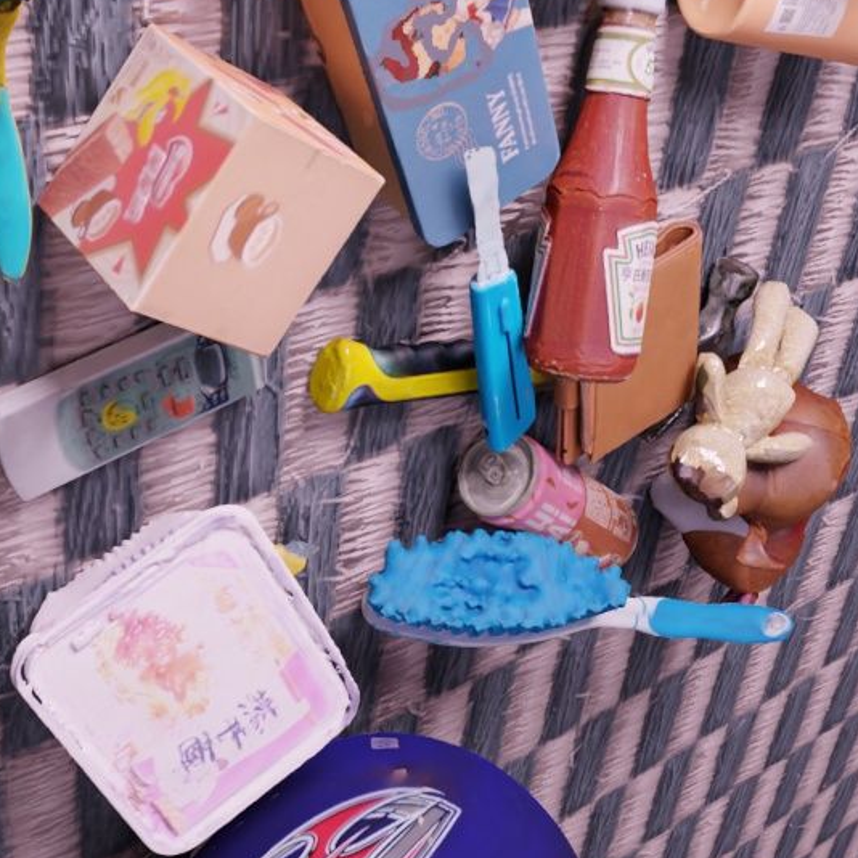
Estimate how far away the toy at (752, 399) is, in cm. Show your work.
Endpoints: (817, 324), (681, 487)
Actual span ≈ 13.2 cm
Apparent span = √((817 - 681)² + (487 - 324)²) = 212 px
Focal length ≈ 1470 px
Depth = focal length · actual span / apparent span = 1470 · 13.2 / 212 = 91.5 cm
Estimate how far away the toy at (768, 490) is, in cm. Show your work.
Endpoints: (688, 551), (851, 437)
Actual span ≈ 13.8 cm
Apparent span = √((851 - 688)² + (551 - 437)²) = 199 px
Depth = focal length · actual span / apparent span = 1470 · 13.8 / 199 = 101.9 cm
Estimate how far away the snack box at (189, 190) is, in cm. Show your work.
Endpoints: (86, 124), (324, 275)
Actual span ≈ 11.7 cm
Apparent span = √((324 - 86)² + (275 - 124)²) = 282 px
Depth = focal length · actual span / apparent span = 1470 · 11.7 / 282 = 61.0 cm
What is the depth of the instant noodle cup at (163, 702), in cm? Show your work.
Endpoints: (64, 748), (293, 570)
Actual span ≈ 15.2 cm
Apparent span = √((293 - 64)² + (748 - 570)²) = 290 px
Depth = focal length · actual span / apparent span = 1470 · 15.2 / 290 = 77.0 cm
